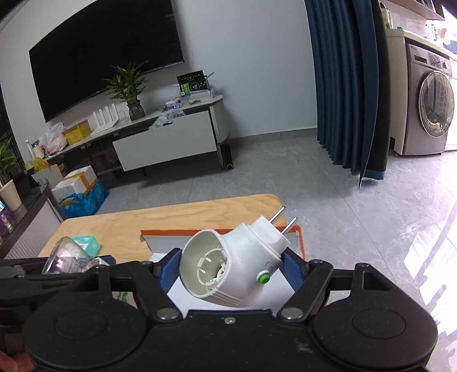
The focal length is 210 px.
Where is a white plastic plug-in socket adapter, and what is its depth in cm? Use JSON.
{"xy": [231, 263], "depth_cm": 10.4}
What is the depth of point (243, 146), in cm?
160.9
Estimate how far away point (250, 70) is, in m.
1.29
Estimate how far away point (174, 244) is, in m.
0.30
